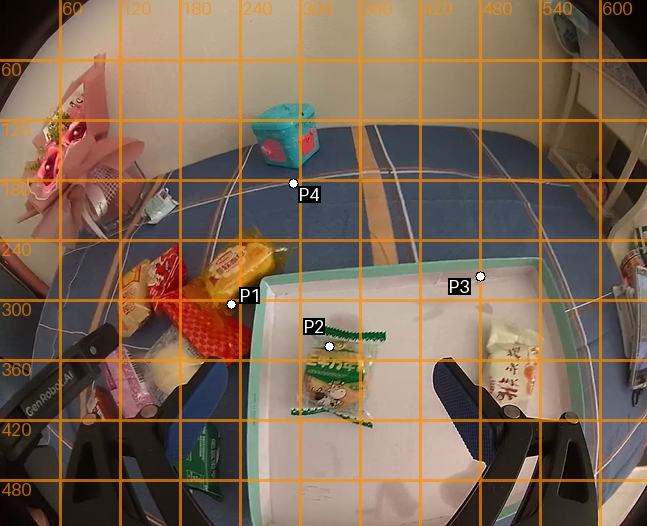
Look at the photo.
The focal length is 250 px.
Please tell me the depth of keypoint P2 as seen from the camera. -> ~18.6 cm.
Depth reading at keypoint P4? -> ~32.5 cm.
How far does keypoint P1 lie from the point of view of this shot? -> ~22.2 cm.
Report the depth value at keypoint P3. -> ~21.5 cm.
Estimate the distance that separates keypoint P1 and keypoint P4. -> ~19.5 cm.
